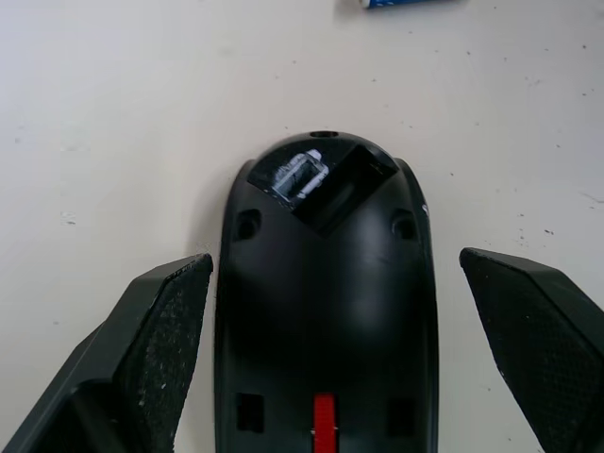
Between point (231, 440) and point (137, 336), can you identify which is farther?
point (231, 440)

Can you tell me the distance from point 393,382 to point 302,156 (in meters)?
0.062

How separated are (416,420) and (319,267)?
0.136 ft

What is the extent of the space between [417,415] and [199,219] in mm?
90

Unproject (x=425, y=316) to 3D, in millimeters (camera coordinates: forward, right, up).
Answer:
(91, 30, -21)

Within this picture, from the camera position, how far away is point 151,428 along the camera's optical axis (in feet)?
0.204

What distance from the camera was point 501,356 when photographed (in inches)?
3.23

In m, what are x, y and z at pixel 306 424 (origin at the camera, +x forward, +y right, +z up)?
(0.082, 0.001, -0.043)

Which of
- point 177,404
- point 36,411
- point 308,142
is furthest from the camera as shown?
point 308,142

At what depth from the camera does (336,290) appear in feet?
0.300

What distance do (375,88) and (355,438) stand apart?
0.119m

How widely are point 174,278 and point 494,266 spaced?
7.2cm

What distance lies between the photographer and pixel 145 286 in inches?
2.81

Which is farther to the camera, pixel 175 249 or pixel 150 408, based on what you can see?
pixel 175 249

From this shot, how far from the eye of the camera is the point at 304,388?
8.4 cm

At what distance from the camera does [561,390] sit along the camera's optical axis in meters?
0.063

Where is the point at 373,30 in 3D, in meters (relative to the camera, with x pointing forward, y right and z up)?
(0.150, 0.029, 0.082)

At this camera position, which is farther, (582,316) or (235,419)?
(235,419)

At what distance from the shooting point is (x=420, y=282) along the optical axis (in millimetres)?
93

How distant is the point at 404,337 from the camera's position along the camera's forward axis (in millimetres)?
87

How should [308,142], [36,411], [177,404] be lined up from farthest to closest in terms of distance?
[308,142] → [177,404] → [36,411]

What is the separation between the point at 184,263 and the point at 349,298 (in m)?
0.042

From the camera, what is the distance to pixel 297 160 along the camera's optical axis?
0.103 meters
